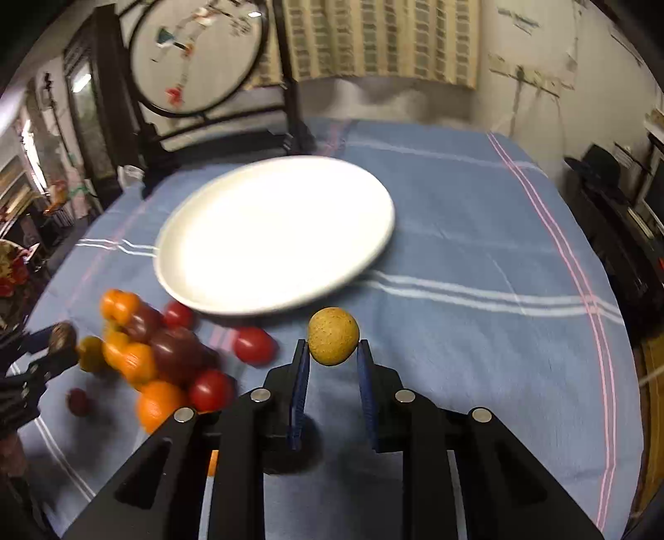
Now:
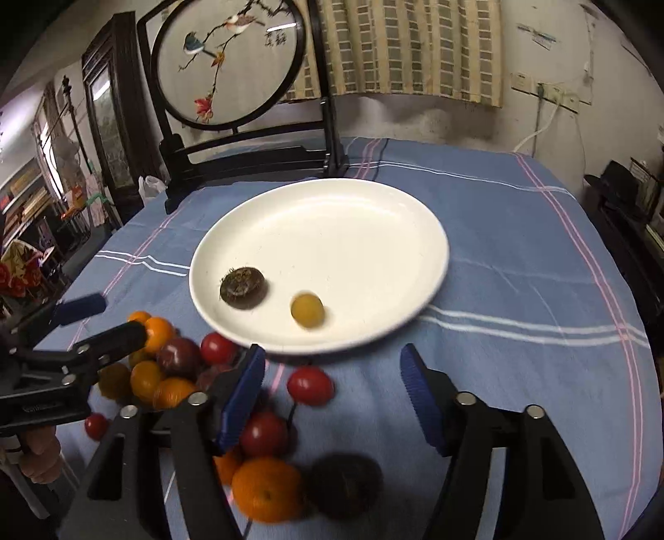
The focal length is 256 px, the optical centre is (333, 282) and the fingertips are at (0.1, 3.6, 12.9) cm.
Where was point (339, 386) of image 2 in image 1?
[282, 346]
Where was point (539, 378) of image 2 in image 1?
[490, 344]
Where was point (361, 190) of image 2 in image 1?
[315, 167]
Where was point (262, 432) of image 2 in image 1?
[207, 388]
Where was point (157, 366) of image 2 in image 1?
[125, 336]
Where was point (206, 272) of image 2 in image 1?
[169, 248]
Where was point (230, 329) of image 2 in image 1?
[188, 296]
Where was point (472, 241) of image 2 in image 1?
[429, 213]
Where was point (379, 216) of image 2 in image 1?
[334, 191]
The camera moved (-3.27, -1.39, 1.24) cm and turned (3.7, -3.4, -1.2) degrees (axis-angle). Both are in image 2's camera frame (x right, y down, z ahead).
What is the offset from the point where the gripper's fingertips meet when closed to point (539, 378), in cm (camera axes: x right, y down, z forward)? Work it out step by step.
In image 1: (490, 344)
Lens distortion: too large to triangulate
Estimated depth ≈ 14.2 cm
Right of the camera ≈ 16.3 cm
Down from the camera ≈ 7.6 cm
From the fingertips = (right, down, depth) - fingertips = (16.3, 7.6, 14.2) - (0.1, 3.6, 12.9) = (16.2, 4.0, 1.3) cm
Between the fingers? no
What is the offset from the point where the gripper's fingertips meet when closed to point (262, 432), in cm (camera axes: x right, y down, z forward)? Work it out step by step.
In image 1: (207, 388)
Lens distortion: too large to triangulate
Estimated depth ≈ 12.9 cm
Right of the camera ≈ -4.2 cm
Down from the camera ≈ 8.9 cm
From the fingertips = (right, down, depth) - fingertips = (-4.2, 8.9, 12.9) - (0.1, 3.6, 12.9) = (-4.3, 5.3, 0.0) cm
Between the fingers? no
